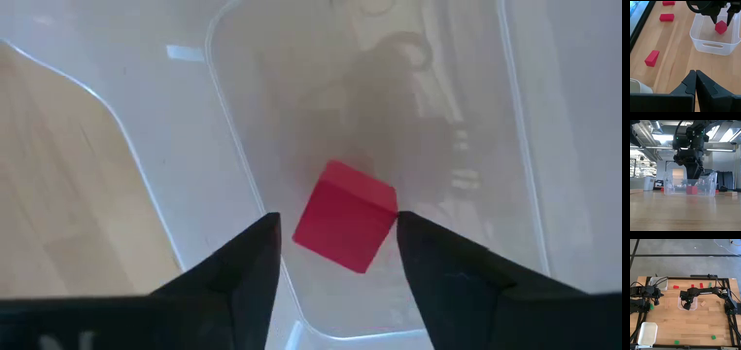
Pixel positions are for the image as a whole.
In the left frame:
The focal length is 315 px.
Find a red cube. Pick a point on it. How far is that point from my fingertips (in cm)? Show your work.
Where the fingertips would meet: at (341, 228), depth ≈ 10.9 cm
Red cube: at (346, 226), depth ≈ 11.1 cm
Forward = object depth − fingertip depth = 11.1 − 10.9 = 0.2 cm
Right of the fingertips ≈ 0.2 cm
Down from the fingertips ≈ 0.0 cm
Total distance = √(forward² + right² + down²) = √(0.2² + 0.2² + 0.0²) = 0.3 cm
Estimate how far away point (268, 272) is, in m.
0.088
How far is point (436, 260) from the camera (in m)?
0.079
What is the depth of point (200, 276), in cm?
6.3
